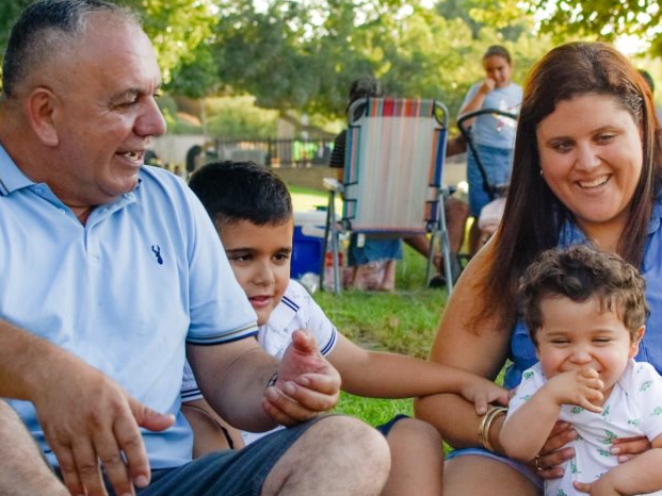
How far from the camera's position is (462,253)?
11.5 meters

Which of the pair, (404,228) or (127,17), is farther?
(404,228)

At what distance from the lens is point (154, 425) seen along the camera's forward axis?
243cm

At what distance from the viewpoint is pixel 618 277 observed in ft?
11.0

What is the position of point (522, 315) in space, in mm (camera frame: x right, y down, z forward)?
(575, 203, 3804)

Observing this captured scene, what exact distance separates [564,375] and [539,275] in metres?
0.29

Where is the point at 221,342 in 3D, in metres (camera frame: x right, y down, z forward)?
(-0.29, 0.25, 3.32)

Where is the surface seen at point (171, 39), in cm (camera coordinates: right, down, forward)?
(-479, -624, 3823)

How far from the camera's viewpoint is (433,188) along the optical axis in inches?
412

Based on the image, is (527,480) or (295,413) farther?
(527,480)

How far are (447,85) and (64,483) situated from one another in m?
50.3

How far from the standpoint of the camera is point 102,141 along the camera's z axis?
315cm

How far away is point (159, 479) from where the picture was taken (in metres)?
3.08

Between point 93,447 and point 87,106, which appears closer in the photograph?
point 93,447

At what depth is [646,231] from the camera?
376 cm

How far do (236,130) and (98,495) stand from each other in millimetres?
63785

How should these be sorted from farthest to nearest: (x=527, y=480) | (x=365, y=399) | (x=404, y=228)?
(x=404, y=228) → (x=365, y=399) → (x=527, y=480)

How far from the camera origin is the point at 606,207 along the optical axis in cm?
373

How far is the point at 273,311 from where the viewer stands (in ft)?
13.8

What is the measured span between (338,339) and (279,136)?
186 ft

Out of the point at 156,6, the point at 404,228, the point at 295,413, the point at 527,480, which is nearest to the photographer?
the point at 295,413

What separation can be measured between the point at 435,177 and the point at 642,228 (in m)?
6.66

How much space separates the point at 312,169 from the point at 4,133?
36.9 meters
